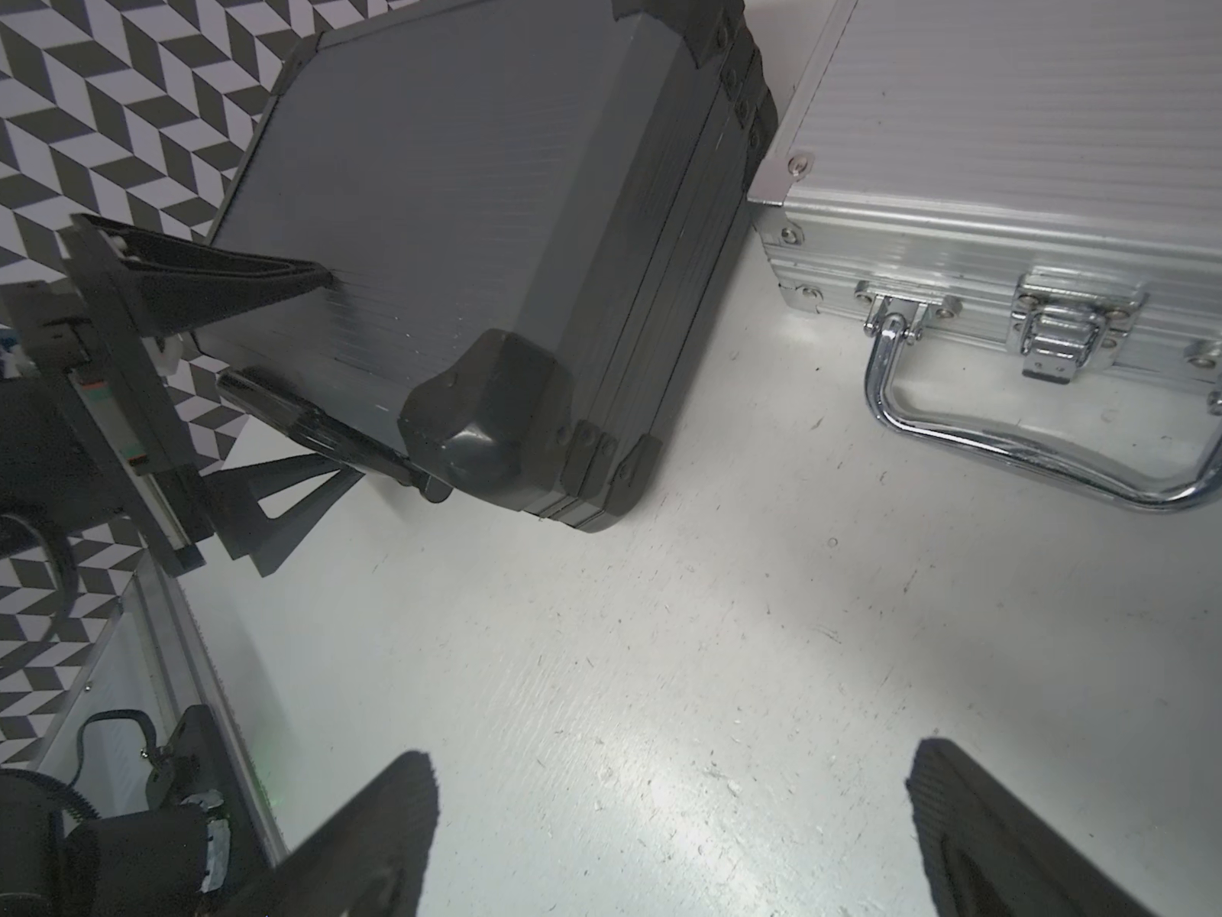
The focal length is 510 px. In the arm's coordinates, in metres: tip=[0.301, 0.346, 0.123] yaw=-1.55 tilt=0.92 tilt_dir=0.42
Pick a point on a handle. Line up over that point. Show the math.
Handle: at (1078, 469)
Where the gripper would land: (770, 721)
Gap right in the picture ≈ 0.104 m
Gap up in the picture ≈ 0.073 m
Picture right, in the arm's axes = (cos(yaw), sin(yaw)) = (cos(-1.55), sin(-1.55)) = (0.021, -1.000)
Picture up, in the arm's axes = (-sin(yaw), cos(yaw)) = (1.000, 0.021)
Move = gap right × picture right + gap up × picture up = 0.104 × (0.021, -1.000) + 0.073 × (1.000, 0.021) = (0.075, -0.102) m
Goal = tip + move = (0.301, 0.346) + (0.075, -0.102) = (0.376, 0.244) m
Length of the move = √(0.075² + (-0.102)²) = 0.127 m
Lined up to begin with (within 0.02 m)? 0.127 ≥ 0.02, so no
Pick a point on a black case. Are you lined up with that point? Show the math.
Black case: at (508, 157)
Where the gripper would land: (770, 721)
Gap right in the picture ≈ -0.061 m
Gap up in the picture ≈ 0.186 m
Picture right, in the arm's axes = (cos(yaw), sin(yaw)) = (cos(-1.55), sin(-1.55)) = (0.021, -1.000)
Picture up, in the arm's axes = (-sin(yaw), cos(yaw)) = (1.000, 0.021)
Move = gap right × picture right + gap up × picture up = -0.061 × (0.021, -1.000) + 0.186 × (1.000, 0.021) = (0.185, 0.065) m
Goal = tip + move = (0.301, 0.346) + (0.185, 0.065) = (0.486, 0.411) m
Length of the move = √(0.185² + 0.065²) = 0.196 m
Lined up (within 0.02 m)? 0.196 ≥ 0.02, so no
